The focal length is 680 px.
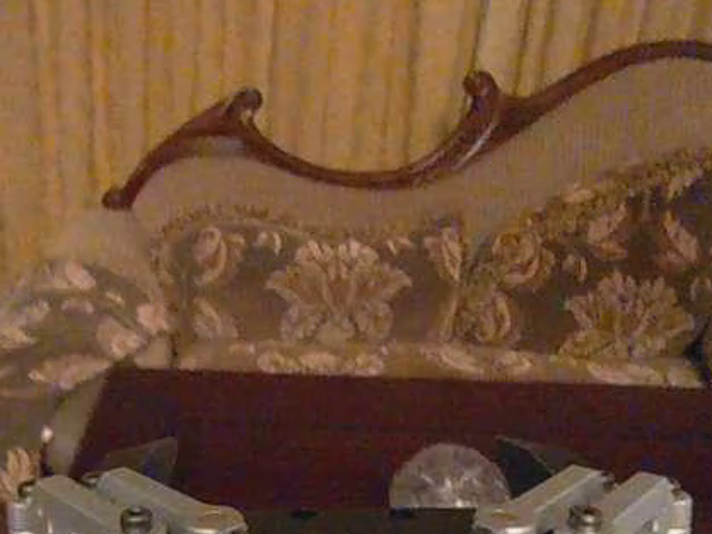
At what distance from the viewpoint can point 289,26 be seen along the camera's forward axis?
6.698 ft

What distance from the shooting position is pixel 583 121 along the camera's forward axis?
5.538 feet

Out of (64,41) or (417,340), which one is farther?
(64,41)

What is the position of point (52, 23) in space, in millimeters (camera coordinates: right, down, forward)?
(-895, -720, 1934)

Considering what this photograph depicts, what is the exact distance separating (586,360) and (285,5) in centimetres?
131.7

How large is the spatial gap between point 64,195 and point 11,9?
56.4 cm

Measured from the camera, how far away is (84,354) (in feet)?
3.167

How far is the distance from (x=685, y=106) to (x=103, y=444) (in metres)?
1.654

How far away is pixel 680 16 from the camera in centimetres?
223.1

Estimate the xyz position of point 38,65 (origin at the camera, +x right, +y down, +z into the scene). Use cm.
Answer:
(-95.6, -60.7, 196.9)

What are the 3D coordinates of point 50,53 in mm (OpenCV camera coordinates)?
(-915, -640, 1963)

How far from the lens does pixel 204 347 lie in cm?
140.8

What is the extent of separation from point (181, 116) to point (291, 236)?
850mm

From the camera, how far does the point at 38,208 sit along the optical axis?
2109 mm

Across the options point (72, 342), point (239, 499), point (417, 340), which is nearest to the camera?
point (239, 499)

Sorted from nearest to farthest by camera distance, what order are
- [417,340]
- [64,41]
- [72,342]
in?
[72,342] < [417,340] < [64,41]

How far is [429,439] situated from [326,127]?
1.803m

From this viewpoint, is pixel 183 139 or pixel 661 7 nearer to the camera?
pixel 183 139

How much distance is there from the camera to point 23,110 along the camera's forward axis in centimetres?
200.5

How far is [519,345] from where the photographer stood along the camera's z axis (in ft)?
4.975

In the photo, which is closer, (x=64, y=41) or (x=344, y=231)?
(x=344, y=231)

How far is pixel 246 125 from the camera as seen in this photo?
1614mm

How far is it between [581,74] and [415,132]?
24.19 inches
